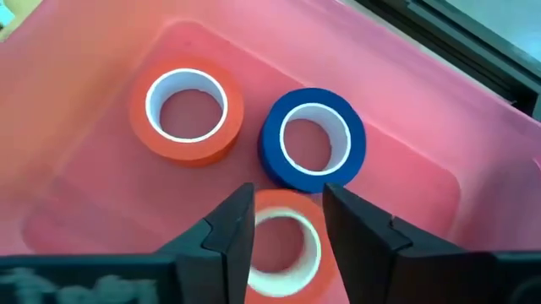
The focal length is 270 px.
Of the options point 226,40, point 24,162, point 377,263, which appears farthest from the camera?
point 226,40

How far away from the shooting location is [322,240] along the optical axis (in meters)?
0.16

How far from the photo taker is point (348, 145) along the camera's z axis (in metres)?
0.17

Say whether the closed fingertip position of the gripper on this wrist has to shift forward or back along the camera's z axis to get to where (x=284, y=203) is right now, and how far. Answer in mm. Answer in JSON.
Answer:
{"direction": "forward", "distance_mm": 47}

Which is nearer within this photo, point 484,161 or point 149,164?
point 149,164

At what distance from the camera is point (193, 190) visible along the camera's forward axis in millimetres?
166

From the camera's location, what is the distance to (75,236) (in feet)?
0.49

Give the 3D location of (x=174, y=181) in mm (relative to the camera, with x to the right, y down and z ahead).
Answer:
(-57, 18, 165)

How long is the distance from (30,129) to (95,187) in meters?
0.04

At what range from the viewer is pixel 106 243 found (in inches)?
6.01

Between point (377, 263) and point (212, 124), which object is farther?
point (212, 124)

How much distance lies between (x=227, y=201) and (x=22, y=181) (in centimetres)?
13.0

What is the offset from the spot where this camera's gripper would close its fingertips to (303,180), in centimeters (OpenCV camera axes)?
(1.0, -0.2, 5.0)

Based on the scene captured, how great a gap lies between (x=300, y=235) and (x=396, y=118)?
10.9 centimetres

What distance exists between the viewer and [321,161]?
184 millimetres

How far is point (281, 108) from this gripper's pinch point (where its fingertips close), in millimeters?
70

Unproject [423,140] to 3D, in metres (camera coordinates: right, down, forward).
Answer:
(0.114, -0.008, 0.202)

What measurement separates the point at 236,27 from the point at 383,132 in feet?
0.42

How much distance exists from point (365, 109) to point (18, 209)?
0.22m

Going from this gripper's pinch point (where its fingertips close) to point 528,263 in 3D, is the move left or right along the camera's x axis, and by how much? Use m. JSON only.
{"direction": "right", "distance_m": 0.023}

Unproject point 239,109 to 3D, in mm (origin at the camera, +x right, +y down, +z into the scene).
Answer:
(-17, -24, 157)

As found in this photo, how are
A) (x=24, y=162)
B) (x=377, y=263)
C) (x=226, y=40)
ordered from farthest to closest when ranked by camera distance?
(x=226, y=40) → (x=24, y=162) → (x=377, y=263)

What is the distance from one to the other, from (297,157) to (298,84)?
5.1 cm

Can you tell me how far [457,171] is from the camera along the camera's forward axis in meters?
0.20

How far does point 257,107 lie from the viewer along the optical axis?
0.18 metres

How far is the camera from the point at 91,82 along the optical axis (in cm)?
15.2

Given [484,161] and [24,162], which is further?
[484,161]
